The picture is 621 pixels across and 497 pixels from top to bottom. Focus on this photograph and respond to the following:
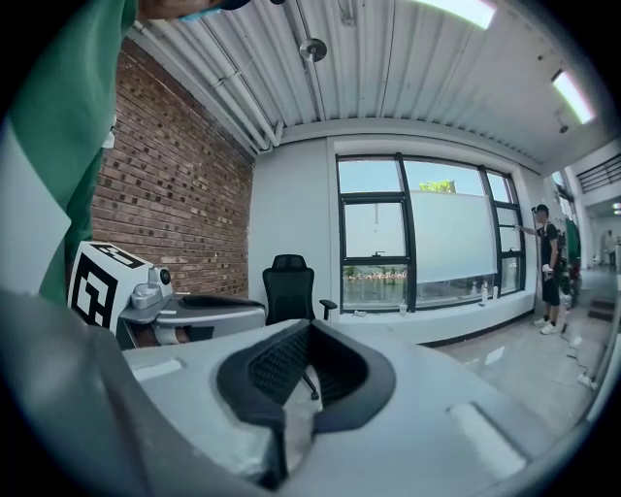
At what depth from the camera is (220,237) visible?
1303 millimetres

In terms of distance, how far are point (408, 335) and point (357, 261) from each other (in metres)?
1.044

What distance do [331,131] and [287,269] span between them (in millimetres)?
1762

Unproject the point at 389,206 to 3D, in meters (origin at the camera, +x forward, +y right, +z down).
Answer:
(1.737, 1.011, -0.556)

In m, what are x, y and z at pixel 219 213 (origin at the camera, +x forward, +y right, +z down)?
(1.278, -0.904, -0.352)

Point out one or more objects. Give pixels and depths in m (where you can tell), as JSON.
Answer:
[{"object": "chair", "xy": [288, 286], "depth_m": 1.374}, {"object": "person", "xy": [549, 268]}]

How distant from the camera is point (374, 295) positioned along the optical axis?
5.727ft

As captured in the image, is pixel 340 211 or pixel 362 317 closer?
pixel 362 317

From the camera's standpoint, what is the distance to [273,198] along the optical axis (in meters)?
1.728

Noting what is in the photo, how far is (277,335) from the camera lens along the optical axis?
3.25 inches

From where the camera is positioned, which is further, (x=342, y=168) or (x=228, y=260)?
(x=342, y=168)

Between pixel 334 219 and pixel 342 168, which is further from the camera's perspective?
pixel 342 168

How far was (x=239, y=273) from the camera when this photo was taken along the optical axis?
156.1cm

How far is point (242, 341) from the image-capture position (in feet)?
0.227

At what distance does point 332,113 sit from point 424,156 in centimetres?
146.5

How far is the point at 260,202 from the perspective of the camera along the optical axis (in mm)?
1759

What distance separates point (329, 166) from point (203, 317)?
187.0 centimetres

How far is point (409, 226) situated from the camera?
1609 mm
